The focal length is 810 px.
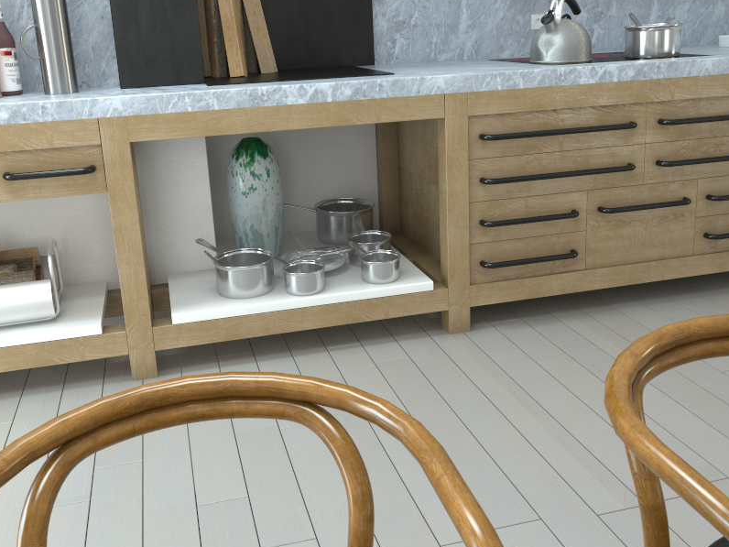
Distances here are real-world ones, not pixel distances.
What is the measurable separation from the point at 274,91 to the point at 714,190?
181 cm

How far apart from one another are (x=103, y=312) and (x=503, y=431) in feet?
4.79

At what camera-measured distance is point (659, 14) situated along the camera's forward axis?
155 inches

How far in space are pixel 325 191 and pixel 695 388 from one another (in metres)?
1.88

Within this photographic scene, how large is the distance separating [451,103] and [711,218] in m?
1.23

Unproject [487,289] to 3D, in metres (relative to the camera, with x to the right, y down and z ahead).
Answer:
(0.47, 0.06, 3.06)

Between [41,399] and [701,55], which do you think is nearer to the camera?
[41,399]

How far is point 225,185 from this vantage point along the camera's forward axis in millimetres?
3651

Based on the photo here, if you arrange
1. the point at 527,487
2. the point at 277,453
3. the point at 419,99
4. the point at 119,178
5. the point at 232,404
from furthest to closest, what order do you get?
1. the point at 419,99
2. the point at 119,178
3. the point at 277,453
4. the point at 527,487
5. the point at 232,404

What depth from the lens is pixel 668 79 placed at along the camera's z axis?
3012 millimetres

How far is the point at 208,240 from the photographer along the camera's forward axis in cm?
325

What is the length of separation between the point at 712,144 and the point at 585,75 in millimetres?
640

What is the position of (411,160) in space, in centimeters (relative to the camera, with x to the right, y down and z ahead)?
(21, -50, 355)

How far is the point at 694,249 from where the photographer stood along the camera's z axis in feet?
10.7

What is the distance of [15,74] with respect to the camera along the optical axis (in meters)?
2.73

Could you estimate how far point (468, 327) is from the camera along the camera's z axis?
309 centimetres

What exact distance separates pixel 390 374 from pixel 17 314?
125cm

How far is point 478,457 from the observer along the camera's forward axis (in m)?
2.22

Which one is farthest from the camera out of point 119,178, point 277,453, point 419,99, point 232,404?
point 419,99

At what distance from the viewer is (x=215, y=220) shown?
145 inches

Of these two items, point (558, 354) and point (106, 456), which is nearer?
point (106, 456)

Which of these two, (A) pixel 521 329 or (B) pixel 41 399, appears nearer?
(B) pixel 41 399

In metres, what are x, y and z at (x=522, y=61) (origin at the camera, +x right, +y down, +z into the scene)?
(0.65, -0.87, 3.30)
